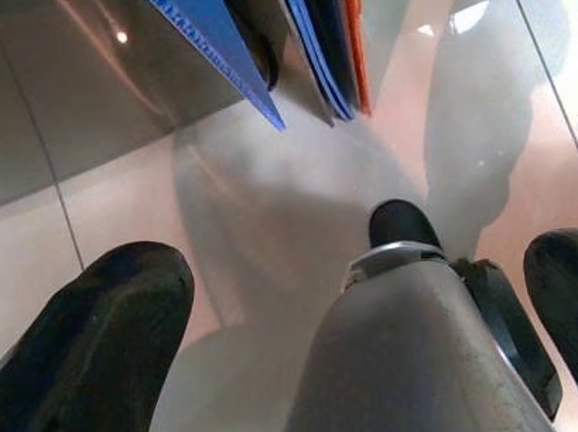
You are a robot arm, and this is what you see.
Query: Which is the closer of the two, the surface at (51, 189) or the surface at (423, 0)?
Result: The surface at (423, 0).
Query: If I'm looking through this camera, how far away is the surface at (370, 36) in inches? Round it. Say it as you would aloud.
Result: Twenty-three inches.
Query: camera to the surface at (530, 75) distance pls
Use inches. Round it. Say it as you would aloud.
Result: Twenty-two inches.
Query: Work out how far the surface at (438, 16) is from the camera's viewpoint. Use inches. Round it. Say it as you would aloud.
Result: Twenty-three inches.
